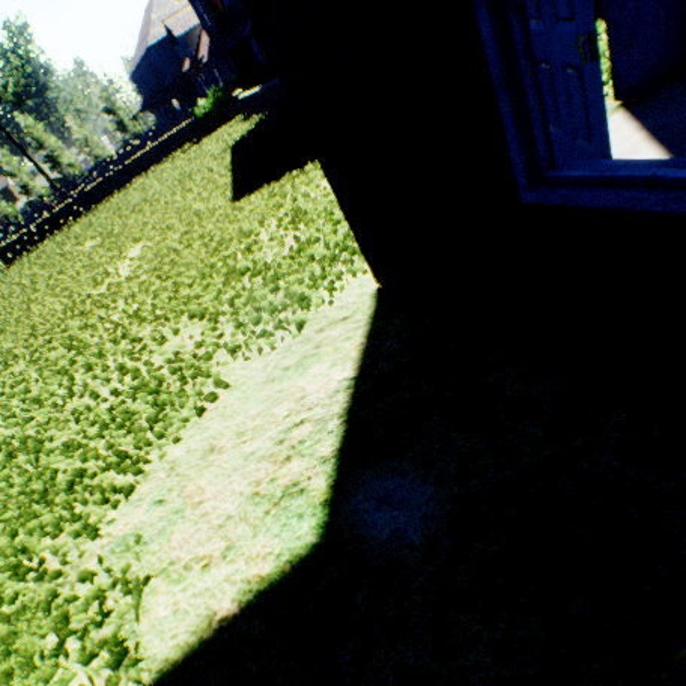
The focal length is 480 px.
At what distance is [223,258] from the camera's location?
280 inches

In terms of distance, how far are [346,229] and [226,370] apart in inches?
94.5

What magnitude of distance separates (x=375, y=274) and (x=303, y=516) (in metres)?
2.49

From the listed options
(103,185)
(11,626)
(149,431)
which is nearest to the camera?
(11,626)

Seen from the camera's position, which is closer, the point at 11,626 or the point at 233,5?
the point at 11,626

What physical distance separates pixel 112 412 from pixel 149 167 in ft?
80.2

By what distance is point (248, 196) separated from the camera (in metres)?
9.60

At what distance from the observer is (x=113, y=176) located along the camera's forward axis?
27.9 metres

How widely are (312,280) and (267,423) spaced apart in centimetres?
202

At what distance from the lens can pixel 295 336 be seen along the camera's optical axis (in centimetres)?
430

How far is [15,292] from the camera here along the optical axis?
1501 centimetres

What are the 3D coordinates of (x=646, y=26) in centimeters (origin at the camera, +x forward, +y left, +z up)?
(491, -277, 287)

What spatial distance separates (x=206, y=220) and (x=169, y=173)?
12747mm

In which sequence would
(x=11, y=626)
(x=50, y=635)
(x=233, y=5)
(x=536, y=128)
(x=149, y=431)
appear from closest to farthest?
1. (x=536, y=128)
2. (x=50, y=635)
3. (x=11, y=626)
4. (x=149, y=431)
5. (x=233, y=5)

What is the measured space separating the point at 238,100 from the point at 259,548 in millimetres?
22994

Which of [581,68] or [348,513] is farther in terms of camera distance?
[581,68]

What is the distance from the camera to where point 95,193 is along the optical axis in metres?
25.0

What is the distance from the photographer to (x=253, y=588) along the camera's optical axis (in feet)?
7.75

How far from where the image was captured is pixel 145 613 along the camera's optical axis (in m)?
2.55

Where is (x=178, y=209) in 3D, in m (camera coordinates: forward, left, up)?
(12.36, 4.16, 3.27)

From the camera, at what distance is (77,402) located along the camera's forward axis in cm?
533

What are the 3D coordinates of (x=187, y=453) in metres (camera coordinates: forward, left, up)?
(3.65, 1.23, -0.87)

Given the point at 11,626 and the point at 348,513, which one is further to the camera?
the point at 11,626
